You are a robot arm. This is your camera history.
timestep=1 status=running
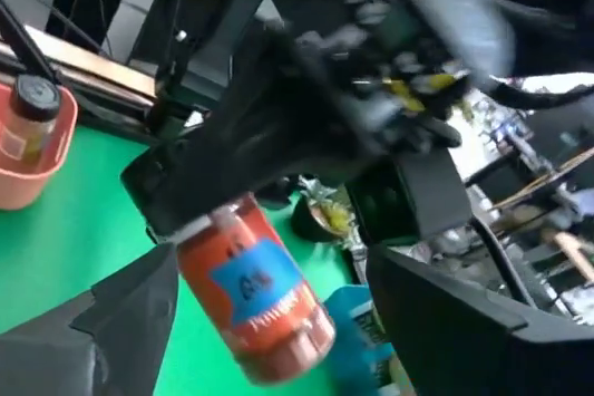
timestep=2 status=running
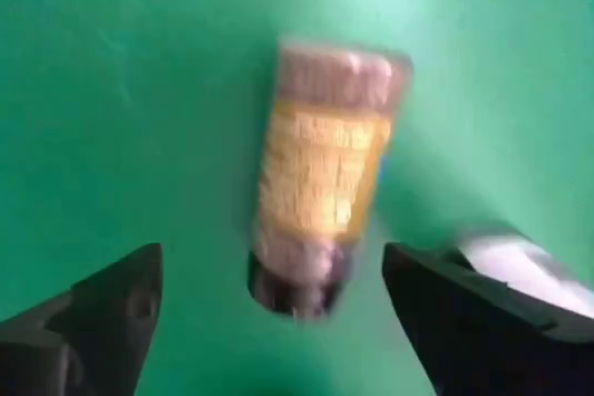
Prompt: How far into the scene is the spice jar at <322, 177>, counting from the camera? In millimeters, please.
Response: Approx. 125 mm.

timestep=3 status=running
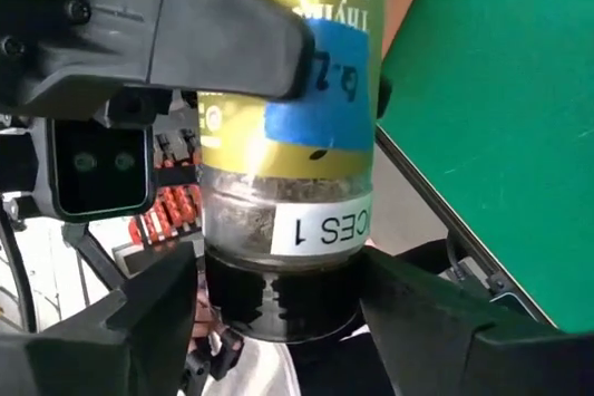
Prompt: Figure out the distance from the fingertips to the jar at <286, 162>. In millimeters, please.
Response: Approx. 42 mm.

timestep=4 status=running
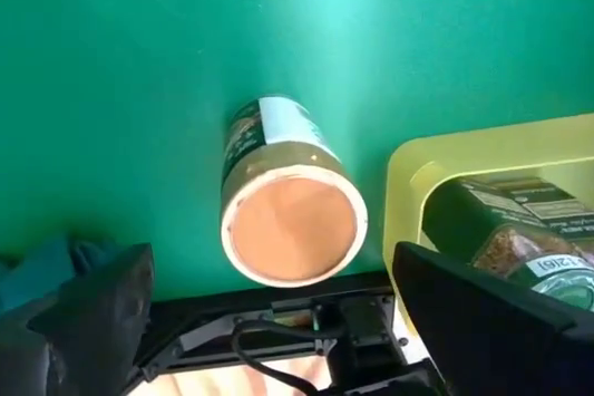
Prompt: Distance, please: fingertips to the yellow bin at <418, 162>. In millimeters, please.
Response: Approx. 152 mm.

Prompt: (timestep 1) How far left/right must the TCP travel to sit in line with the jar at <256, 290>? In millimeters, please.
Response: Left 6 mm.

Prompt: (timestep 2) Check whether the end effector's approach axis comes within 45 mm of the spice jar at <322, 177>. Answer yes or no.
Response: Yes.

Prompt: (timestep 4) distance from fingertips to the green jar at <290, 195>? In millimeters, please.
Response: Approx. 38 mm.

